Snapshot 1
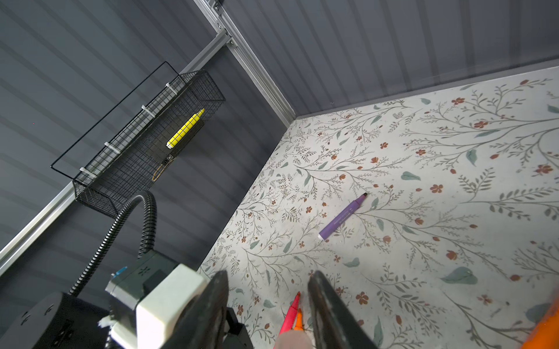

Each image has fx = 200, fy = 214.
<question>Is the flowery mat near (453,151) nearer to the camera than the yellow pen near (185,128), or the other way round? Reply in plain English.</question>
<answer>The closer one is the flowery mat.</answer>
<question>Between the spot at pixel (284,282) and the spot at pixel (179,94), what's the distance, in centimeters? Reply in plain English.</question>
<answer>Close to 54.5 cm.</answer>
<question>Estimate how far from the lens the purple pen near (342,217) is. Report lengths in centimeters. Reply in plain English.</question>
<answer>It's roughly 37.8 cm from the lens.</answer>
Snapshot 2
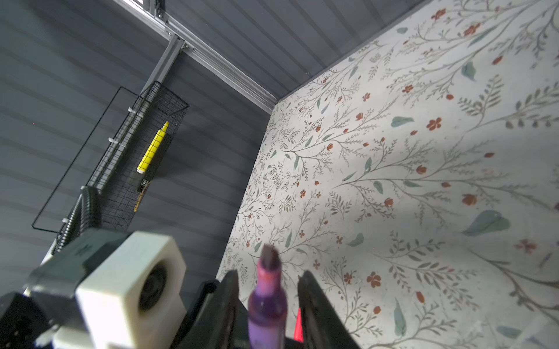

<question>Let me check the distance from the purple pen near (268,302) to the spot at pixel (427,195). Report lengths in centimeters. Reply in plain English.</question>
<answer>Around 24.4 cm, point to point.</answer>
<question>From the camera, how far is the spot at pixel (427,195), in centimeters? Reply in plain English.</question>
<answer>About 22.8 cm from the camera.</answer>
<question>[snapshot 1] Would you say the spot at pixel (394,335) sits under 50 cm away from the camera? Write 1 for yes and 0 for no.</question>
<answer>1</answer>
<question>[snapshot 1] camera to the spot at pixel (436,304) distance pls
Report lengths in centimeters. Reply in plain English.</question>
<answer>Estimated at 23.8 cm.</answer>
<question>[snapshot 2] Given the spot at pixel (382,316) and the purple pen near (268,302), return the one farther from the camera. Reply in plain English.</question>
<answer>The spot at pixel (382,316) is farther.</answer>
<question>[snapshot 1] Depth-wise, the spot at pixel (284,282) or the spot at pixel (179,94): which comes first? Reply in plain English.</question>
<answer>The nearer one is the spot at pixel (284,282).</answer>
